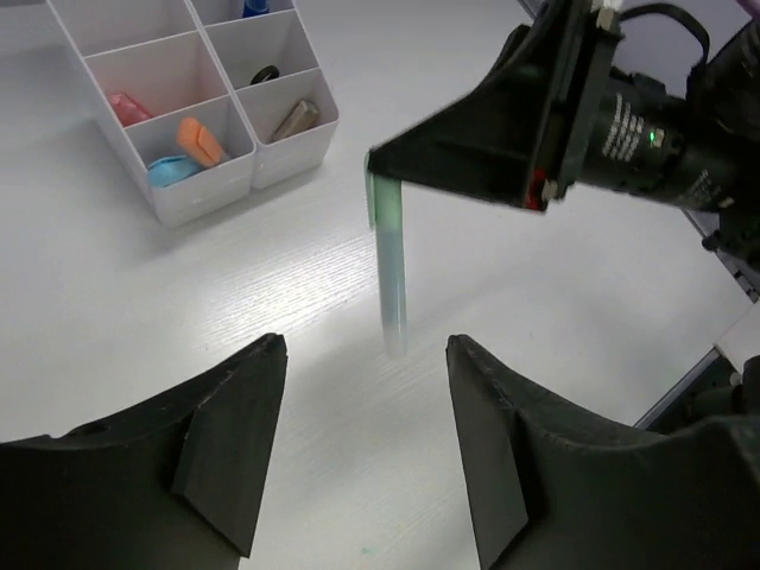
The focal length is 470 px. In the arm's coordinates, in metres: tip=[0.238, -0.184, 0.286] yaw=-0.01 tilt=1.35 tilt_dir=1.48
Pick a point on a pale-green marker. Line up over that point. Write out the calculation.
Pale-green marker: at (384, 192)
Where the gripper would land: (277, 448)
Gap right in the image ≈ 0.025 m
Gap up in the image ≈ 0.104 m
Image right, in the arm's axes = (cos(yaw), sin(yaw)) = (cos(-0.01), sin(-0.01)) = (1.000, -0.010)
Image up, in the arm's axes = (-sin(yaw), cos(yaw)) = (0.010, 1.000)
Move = gap right * image right + gap up * image up = 0.025 * (1.000, -0.010) + 0.104 * (0.010, 1.000) = (0.026, 0.104) m
Goal = tip + move = (0.238, -0.184) + (0.026, 0.104) = (0.264, -0.080) m
Distance to move = sqrt(0.026^2 + 0.104^2) = 0.107 m
Lined up already (within 0.02 m)? 0.107 >= 0.02, so no
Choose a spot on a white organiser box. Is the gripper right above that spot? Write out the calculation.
White organiser box: at (185, 58)
Where the gripper would land: (277, 448)
Gap right in the image ≈ -0.115 m
Gap up in the image ≈ 0.303 m
Image right, in the arm's axes = (cos(yaw), sin(yaw)) = (cos(-0.01), sin(-0.01)) = (1.000, -0.010)
Image up, in the arm's axes = (-sin(yaw), cos(yaw)) = (0.010, 1.000)
Move = gap right * image right + gap up * image up = -0.115 * (1.000, -0.010) + 0.303 * (0.010, 1.000) = (-0.112, 0.304) m
Goal = tip + move = (0.238, -0.184) + (-0.112, 0.304) = (0.126, 0.120) m
Distance to move = sqrt((-0.112)^2 + 0.304^2) = 0.324 m
Lined up (within 0.02 m)? 0.324 >= 0.02, so no
